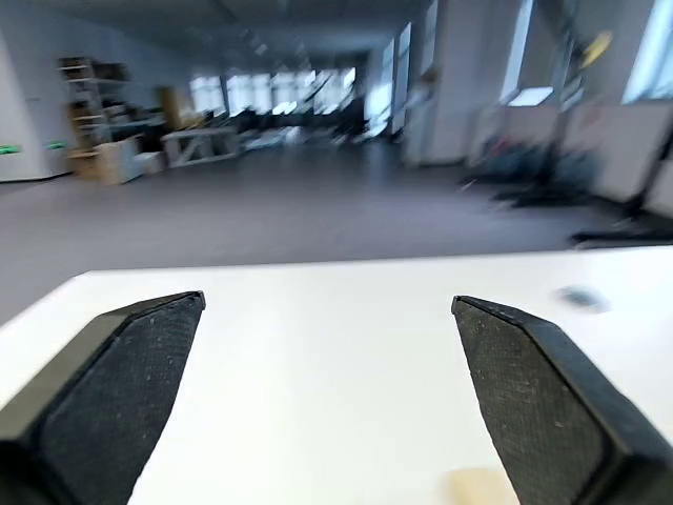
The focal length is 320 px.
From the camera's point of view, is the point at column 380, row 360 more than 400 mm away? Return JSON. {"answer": false}
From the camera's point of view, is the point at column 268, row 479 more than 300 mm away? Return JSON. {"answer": false}
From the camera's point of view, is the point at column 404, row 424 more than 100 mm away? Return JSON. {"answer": true}
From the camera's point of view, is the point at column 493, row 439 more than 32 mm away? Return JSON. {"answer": true}
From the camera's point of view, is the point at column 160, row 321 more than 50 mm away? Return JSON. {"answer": true}
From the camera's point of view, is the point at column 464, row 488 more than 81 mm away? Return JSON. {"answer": true}
